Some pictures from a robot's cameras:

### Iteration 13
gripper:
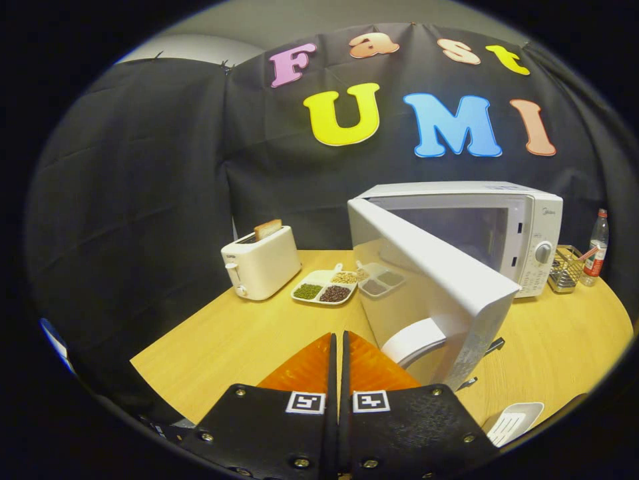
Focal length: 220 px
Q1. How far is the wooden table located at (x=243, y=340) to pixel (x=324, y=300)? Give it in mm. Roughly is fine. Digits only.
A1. 211

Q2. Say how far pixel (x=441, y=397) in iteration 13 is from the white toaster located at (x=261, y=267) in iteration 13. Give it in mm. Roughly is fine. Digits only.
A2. 503

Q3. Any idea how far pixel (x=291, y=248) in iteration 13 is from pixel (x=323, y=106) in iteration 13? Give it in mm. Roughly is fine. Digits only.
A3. 653


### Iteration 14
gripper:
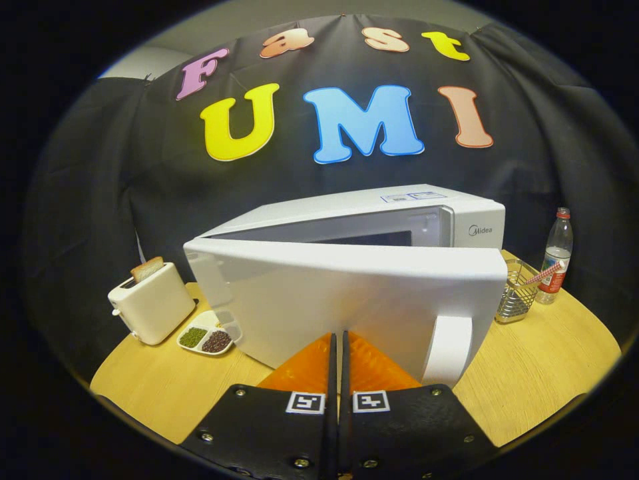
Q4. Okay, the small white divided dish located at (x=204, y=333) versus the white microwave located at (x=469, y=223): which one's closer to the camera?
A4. white microwave

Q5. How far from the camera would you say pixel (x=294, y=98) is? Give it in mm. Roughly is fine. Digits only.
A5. 563

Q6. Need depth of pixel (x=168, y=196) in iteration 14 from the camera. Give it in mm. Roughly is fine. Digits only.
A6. 665

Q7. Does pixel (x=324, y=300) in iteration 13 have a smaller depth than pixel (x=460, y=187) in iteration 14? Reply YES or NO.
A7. YES


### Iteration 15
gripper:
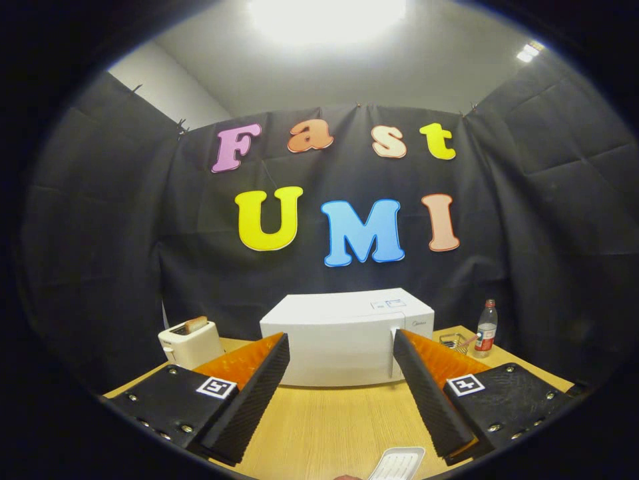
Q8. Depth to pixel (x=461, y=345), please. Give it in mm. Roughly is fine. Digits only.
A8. 423

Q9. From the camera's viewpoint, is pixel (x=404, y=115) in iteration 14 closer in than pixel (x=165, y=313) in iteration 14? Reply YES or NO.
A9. NO

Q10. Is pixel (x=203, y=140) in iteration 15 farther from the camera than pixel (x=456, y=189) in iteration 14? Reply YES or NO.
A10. YES

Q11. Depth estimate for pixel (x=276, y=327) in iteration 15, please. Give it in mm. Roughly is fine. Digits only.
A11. 440

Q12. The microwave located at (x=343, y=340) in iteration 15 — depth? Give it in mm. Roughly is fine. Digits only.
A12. 428

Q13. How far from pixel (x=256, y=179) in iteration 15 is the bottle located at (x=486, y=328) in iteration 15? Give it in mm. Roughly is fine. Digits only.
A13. 1113

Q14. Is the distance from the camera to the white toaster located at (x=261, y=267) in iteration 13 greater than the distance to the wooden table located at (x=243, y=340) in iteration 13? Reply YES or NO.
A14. YES

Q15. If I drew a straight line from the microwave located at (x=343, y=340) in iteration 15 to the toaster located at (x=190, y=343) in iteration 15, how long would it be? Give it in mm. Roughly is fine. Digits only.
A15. 439

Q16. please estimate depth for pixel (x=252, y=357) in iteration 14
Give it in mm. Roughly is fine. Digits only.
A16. 321

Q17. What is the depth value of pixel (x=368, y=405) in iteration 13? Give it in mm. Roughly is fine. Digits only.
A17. 56

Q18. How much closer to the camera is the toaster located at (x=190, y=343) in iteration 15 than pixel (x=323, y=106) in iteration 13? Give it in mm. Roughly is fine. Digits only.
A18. 246

